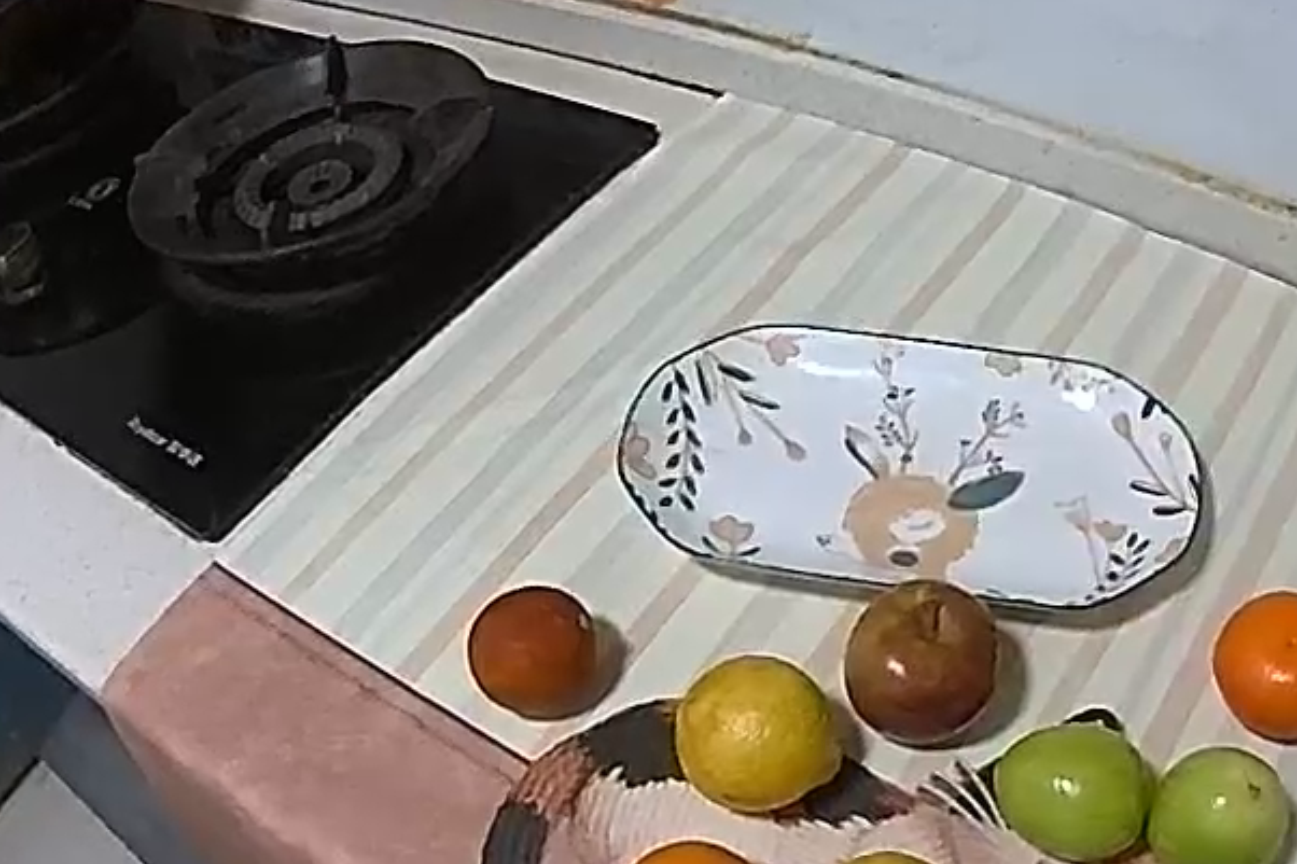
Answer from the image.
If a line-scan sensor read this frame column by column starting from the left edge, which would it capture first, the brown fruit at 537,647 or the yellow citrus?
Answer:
the brown fruit
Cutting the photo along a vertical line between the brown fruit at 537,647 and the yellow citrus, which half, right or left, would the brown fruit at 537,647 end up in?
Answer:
left
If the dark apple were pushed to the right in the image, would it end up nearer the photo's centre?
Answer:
no
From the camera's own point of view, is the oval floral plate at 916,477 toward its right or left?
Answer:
right
